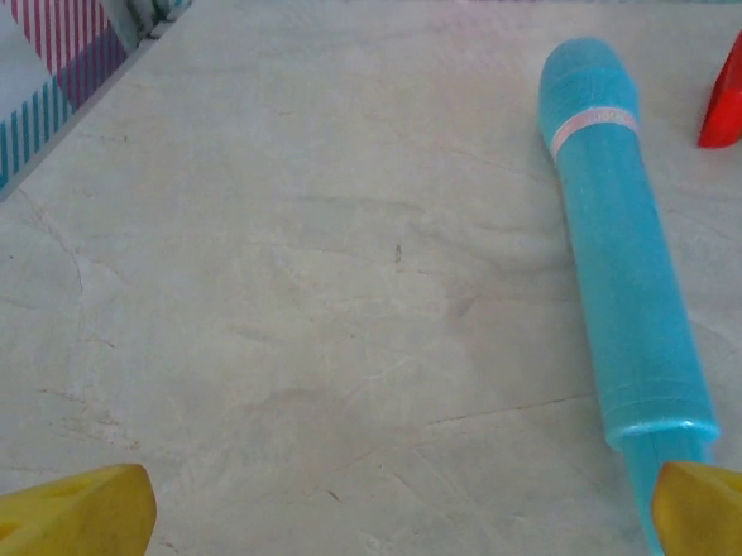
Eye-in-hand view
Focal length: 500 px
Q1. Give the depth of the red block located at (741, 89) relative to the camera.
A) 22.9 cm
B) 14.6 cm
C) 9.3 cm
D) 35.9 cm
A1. A

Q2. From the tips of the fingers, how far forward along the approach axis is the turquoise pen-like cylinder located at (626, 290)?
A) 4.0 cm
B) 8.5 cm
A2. B

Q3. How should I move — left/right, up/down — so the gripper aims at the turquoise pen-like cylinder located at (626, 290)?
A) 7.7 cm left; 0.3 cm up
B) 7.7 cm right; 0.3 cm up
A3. B

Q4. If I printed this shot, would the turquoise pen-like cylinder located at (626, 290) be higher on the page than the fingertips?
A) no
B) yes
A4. B

